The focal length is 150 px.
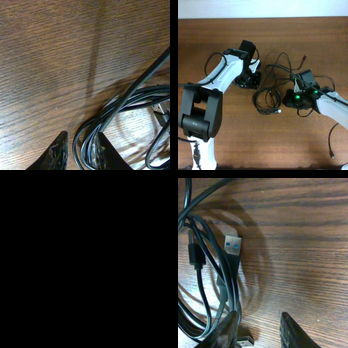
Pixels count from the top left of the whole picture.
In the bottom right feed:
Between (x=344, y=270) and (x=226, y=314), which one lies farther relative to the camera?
(x=226, y=314)

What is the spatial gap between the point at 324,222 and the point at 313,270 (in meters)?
0.03

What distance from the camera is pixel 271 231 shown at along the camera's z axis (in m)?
0.10

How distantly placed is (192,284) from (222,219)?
7.8cm

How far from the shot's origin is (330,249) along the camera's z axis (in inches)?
3.51

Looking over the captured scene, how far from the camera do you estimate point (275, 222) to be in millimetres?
100

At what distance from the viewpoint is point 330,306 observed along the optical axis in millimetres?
97

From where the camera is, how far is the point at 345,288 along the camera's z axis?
0.09 metres

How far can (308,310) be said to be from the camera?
104mm

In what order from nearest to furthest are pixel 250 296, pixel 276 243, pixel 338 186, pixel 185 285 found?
pixel 338 186 → pixel 276 243 → pixel 250 296 → pixel 185 285

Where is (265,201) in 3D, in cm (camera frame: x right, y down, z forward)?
(0.2, -4.0, 10.0)

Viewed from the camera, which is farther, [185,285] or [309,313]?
[185,285]

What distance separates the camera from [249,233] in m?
0.11

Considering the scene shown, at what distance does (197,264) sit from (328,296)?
9.8cm

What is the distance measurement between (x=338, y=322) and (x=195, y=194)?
143mm

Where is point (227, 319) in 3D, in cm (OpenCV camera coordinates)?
(-1.8, 2.9, 7.8)

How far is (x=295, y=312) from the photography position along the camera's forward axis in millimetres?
109
